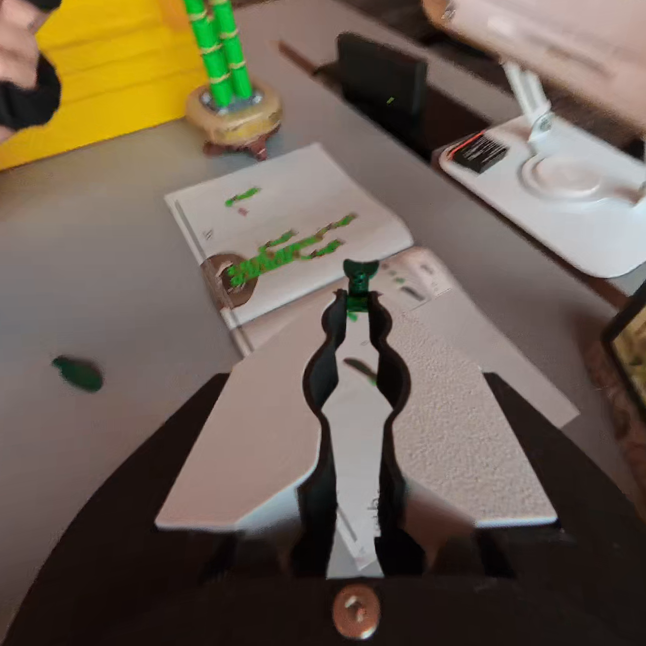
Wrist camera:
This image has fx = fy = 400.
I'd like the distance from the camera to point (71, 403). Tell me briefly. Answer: Approximately 12.2 inches.
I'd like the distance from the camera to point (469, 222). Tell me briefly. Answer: Approximately 14.7 inches.
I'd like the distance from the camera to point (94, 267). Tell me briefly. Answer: Approximately 15.3 inches.
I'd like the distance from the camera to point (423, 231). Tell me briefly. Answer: Approximately 14.7 inches.
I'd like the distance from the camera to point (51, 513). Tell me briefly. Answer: Approximately 10.4 inches.
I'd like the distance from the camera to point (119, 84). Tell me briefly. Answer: Approximately 18.6 inches.
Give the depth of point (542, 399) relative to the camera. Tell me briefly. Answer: 10.5 inches, roughly.
